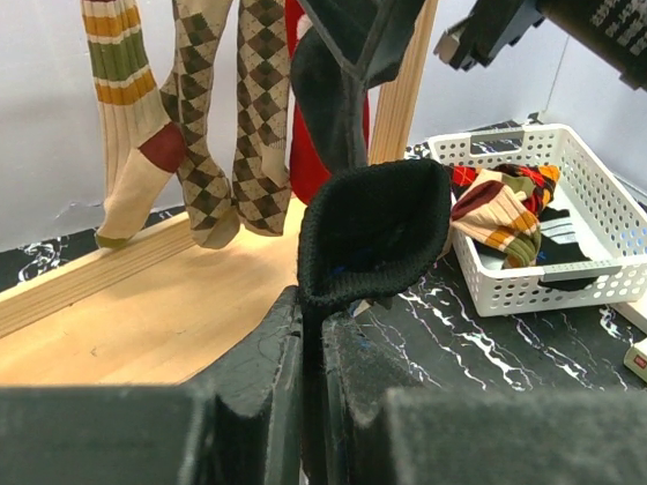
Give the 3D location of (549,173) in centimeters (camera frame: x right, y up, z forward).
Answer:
(31.8, 9.7, 70.1)

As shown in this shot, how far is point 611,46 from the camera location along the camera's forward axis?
0.14 m

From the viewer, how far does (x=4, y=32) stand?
0.53 m

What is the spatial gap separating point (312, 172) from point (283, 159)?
0.04 m

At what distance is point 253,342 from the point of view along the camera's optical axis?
101 millimetres

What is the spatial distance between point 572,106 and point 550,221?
0.37m

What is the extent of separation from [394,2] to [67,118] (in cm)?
58.3

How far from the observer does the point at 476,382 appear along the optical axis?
20.55 inches

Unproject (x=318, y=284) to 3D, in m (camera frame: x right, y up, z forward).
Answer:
(-0.001, -0.011, 0.130)

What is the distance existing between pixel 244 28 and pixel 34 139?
0.34 meters

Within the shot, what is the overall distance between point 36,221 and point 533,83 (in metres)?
0.86

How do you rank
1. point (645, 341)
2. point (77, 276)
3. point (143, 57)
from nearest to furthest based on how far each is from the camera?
point (143, 57), point (645, 341), point (77, 276)

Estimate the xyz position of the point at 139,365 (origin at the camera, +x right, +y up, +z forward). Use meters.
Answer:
(-0.194, -0.130, 0.523)

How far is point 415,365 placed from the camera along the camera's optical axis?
537 millimetres

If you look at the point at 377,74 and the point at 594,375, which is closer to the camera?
the point at 377,74

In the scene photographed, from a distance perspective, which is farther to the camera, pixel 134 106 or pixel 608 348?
pixel 608 348

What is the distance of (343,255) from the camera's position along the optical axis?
5.91 inches

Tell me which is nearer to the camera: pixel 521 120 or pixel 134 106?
pixel 134 106

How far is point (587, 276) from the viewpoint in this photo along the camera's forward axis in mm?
523

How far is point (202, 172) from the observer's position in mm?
528

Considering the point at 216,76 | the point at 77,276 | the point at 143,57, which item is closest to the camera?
the point at 143,57

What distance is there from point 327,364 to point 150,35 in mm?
607

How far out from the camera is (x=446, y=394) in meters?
0.03
